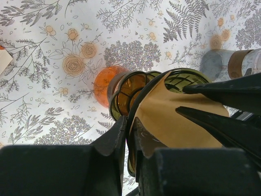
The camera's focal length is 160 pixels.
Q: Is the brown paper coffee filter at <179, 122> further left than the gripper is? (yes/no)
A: no
